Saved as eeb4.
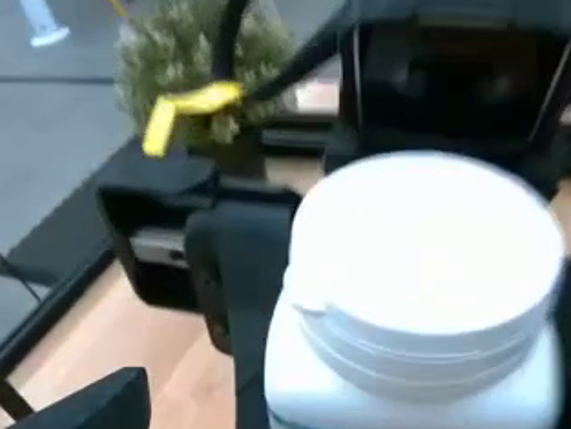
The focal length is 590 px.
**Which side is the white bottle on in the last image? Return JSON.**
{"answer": "right"}

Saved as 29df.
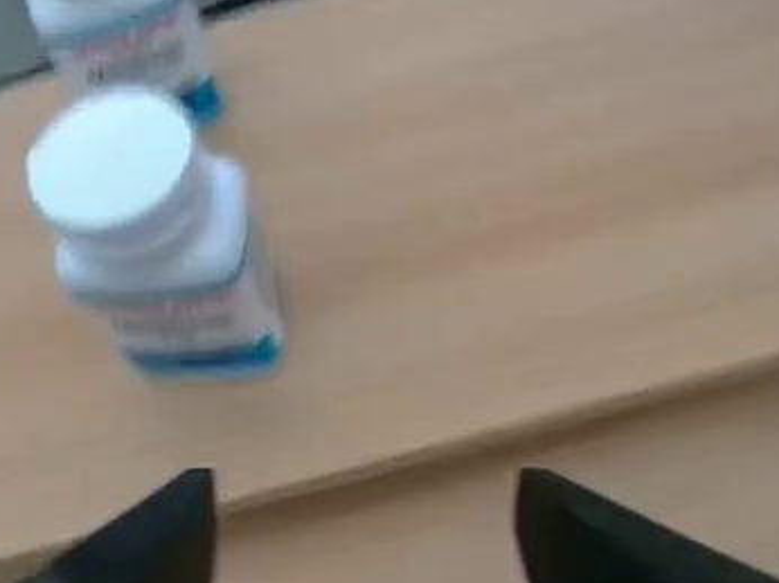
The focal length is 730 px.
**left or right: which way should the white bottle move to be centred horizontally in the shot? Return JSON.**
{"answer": "right"}

